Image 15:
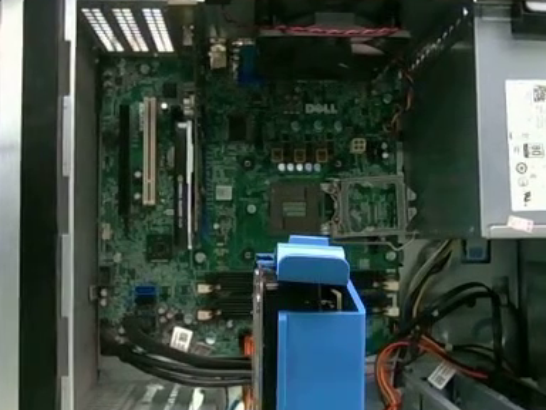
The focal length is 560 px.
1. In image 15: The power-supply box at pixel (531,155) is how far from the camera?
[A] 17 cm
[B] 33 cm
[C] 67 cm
B
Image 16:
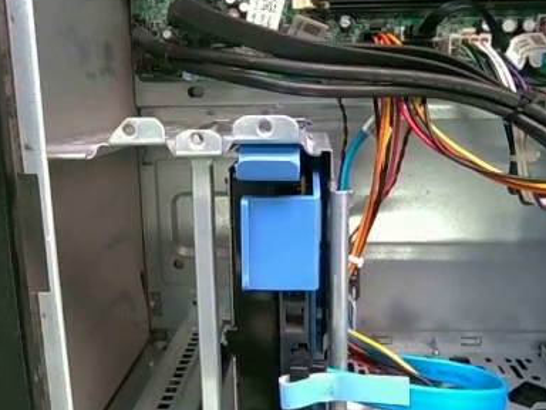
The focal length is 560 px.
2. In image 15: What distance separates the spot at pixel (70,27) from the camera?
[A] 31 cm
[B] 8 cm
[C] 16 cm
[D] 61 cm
A
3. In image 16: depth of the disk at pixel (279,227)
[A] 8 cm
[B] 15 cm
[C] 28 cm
B
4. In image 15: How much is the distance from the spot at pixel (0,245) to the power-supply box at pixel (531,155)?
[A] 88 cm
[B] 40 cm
B
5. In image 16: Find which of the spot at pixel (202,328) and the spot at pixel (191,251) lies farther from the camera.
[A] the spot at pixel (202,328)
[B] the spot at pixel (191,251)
B
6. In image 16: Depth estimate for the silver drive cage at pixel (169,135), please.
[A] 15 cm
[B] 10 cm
A
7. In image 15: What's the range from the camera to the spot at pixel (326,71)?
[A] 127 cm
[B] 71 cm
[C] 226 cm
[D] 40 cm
D
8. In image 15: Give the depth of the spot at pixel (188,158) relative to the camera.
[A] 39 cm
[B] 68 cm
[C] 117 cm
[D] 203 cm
A
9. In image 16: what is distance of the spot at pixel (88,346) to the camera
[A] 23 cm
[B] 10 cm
A
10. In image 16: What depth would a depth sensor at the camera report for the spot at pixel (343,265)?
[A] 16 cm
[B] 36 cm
A
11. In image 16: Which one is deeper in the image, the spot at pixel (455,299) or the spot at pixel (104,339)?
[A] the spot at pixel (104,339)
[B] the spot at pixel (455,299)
B
